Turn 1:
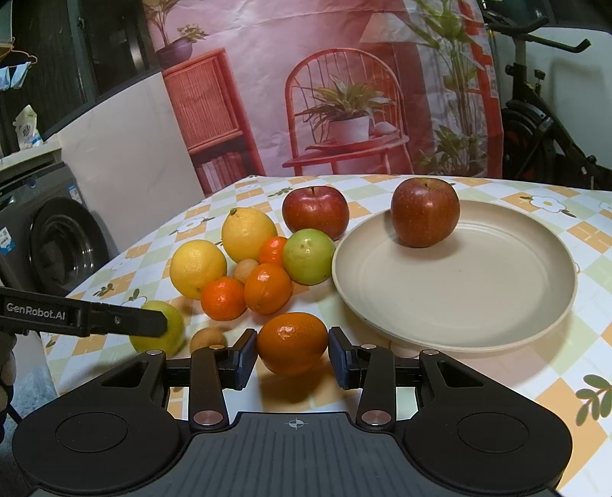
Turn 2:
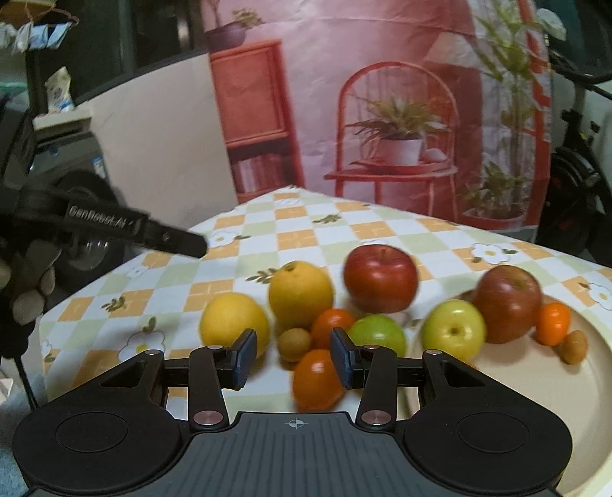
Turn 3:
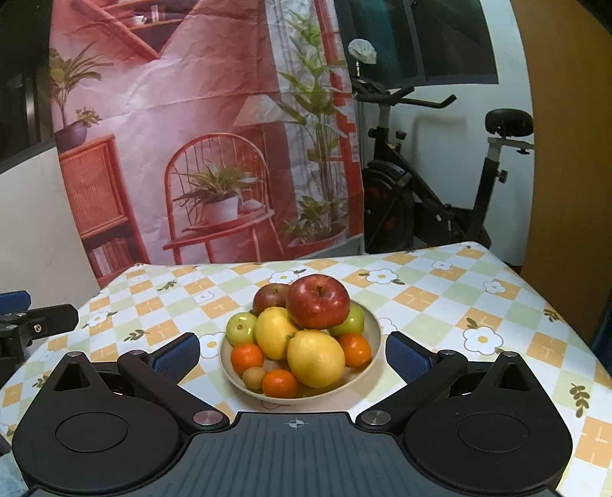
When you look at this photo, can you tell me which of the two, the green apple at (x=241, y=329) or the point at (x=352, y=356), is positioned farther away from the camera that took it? the green apple at (x=241, y=329)
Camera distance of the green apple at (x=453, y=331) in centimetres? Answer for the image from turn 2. 17cm
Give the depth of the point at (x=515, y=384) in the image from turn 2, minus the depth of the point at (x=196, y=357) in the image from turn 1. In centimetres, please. 6cm
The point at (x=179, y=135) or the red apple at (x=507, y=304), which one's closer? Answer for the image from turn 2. the red apple at (x=507, y=304)
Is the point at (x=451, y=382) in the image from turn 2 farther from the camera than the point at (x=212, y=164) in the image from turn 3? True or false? false
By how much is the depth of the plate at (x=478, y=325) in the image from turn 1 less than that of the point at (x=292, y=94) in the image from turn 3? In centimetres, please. 86cm
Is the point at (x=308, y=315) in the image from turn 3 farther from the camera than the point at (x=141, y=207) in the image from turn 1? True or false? false
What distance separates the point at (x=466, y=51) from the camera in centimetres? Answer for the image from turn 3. 94cm
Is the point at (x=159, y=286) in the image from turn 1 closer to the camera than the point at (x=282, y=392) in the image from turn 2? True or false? false
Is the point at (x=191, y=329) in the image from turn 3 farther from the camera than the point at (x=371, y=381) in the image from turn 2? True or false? true
